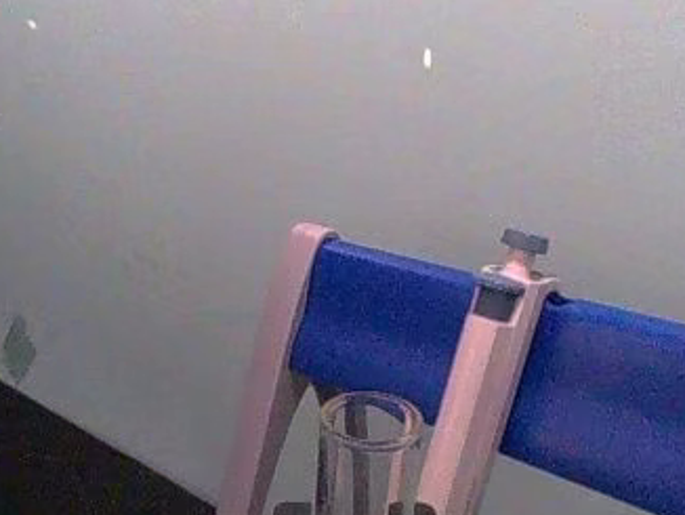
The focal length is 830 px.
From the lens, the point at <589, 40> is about 16.6 in away.
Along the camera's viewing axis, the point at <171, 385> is 27.3 in out.
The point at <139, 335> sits 28.0 in from the camera.
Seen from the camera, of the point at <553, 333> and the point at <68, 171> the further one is the point at <68, 171>.
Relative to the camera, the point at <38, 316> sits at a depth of 32.1 in.
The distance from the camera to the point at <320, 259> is 16.3 in.
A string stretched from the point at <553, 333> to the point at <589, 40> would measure 6.7 in.
